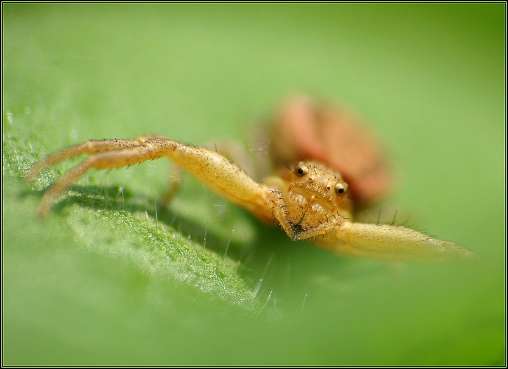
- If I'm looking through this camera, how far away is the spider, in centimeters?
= 1.7
